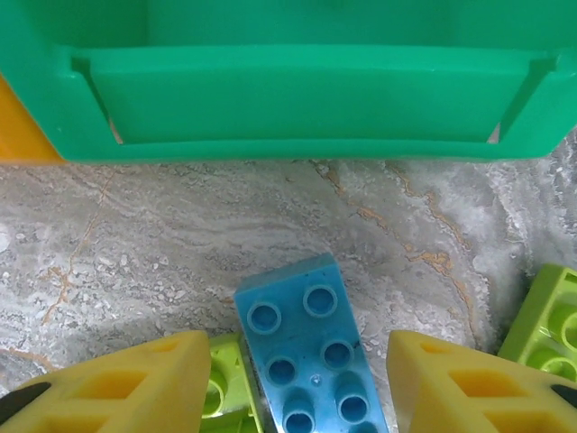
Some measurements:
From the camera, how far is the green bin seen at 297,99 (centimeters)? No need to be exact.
Around 7 centimetres.
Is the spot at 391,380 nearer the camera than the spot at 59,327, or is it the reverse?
The spot at 391,380.
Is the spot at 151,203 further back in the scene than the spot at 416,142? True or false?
True.
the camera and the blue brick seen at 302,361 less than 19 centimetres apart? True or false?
True.
